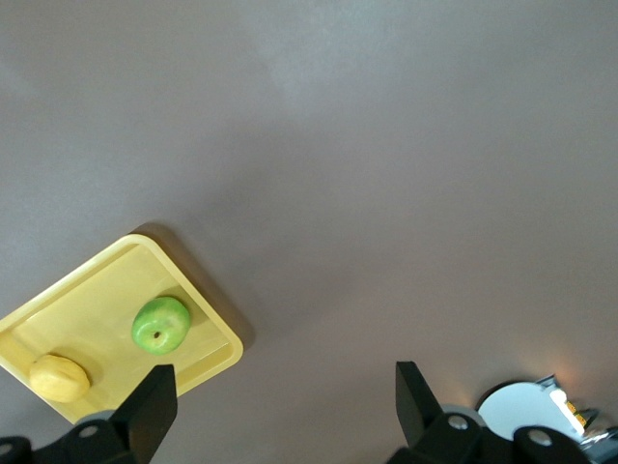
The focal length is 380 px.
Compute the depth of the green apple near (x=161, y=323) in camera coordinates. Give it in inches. About 20.9 inches.
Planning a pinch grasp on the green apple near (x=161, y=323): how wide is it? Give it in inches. About 2.9 inches.
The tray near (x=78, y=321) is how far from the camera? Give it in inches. About 23.3 inches.
